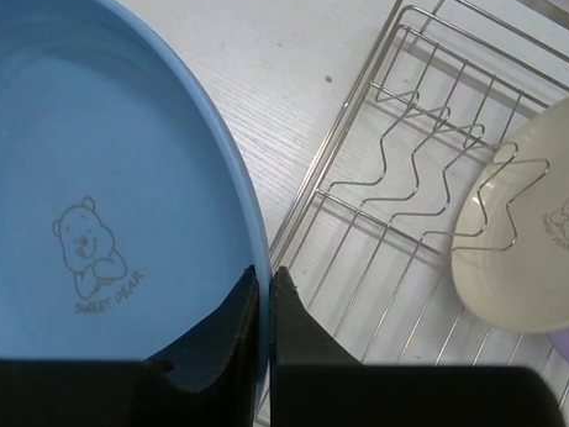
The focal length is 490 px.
Check if the spot at (217, 35) is closer to camera than the spot at (331, 418). (Y/N)
N
Estimate the true distance between the spot at (331, 418) and the spot at (77, 21). Measure in cm.
Roughly 17.1 centimetres in a straight line.
Depth to the spot at (77, 21), please. Measure in cm.
Looks like 16.4 centimetres.
Which has more distance from the camera: the spot at (156, 346) or the spot at (288, 15)?
The spot at (288, 15) is further.
How much distance lies between the spot at (515, 161) and the spot at (156, 346), point to point in cm?
I get 34.3 centimetres.
What's the range from the camera to the spot at (515, 161) in cm?
The spot at (515, 161) sits about 40.5 centimetres away.
need distance the spot at (288, 15) to the spot at (217, 35)
Measure in cm.
Straight line: 6.8 centimetres.
